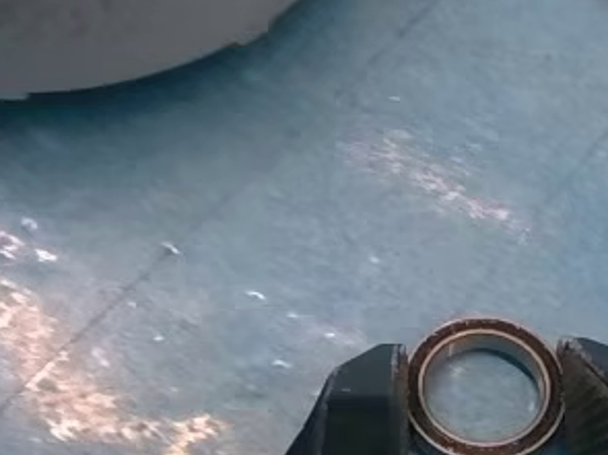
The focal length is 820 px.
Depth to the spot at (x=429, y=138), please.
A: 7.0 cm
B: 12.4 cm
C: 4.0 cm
B
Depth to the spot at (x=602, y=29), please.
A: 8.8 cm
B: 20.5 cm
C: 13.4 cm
C
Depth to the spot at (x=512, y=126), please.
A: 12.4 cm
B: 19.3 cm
A
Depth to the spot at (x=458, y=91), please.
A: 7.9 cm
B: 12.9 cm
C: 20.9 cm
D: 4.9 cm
B
